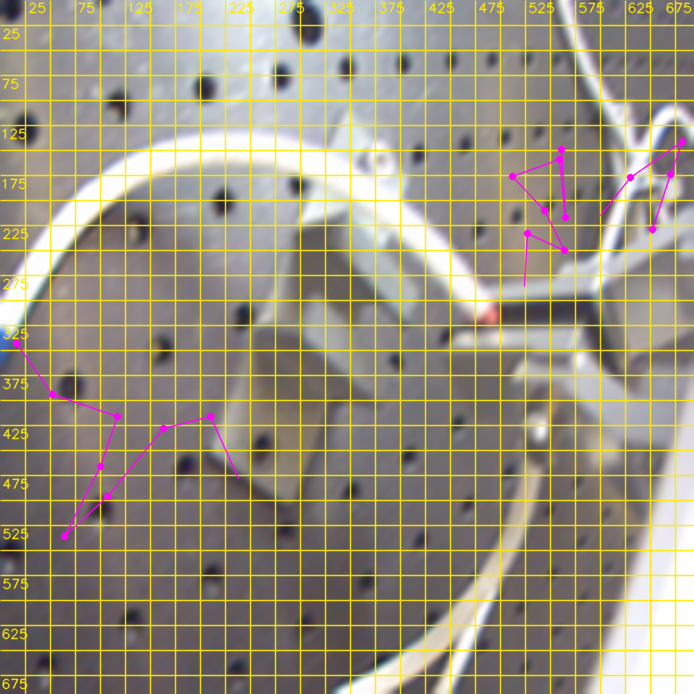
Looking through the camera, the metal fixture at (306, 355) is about 0.142 meters away.
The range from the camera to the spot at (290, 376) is 0.156 meters.
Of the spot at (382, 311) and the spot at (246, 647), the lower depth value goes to the spot at (246, 647).
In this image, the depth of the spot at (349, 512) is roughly 0.173 meters.
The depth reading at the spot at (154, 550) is 0.136 meters.
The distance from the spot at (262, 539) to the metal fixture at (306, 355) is 0.043 meters.
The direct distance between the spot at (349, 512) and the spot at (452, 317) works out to 0.063 meters.
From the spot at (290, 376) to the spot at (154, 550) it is 0.051 meters.
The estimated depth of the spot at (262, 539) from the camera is 0.155 meters.
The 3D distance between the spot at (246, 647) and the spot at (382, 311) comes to 0.087 meters.
